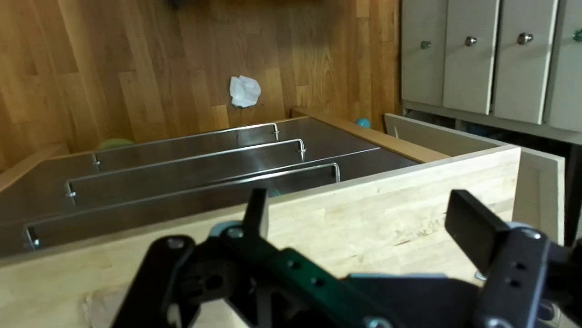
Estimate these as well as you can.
Quick check: is the crumpled white scrap narrow enough for fingers that open to 300mm? (Y/N) Y
with the drawers seen at (195, 205) as reference, is the white cabinet seen at (468, 68) up or down in the image up
If the robot picked up the drawers seen at (195, 205), which way would it have to carry it in the image to reach the crumpled white scrap, down or up? up
